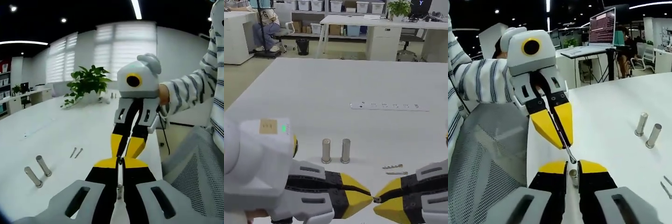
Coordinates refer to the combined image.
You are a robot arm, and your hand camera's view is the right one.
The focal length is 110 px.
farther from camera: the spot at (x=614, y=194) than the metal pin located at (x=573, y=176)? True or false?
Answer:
False
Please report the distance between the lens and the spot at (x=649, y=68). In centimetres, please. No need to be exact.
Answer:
250 centimetres
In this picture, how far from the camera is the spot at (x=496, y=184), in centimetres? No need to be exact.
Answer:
19 centimetres
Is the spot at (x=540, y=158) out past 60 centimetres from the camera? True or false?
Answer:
False
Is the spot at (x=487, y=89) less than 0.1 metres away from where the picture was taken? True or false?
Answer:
False
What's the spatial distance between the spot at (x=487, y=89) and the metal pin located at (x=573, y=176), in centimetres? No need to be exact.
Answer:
26 centimetres
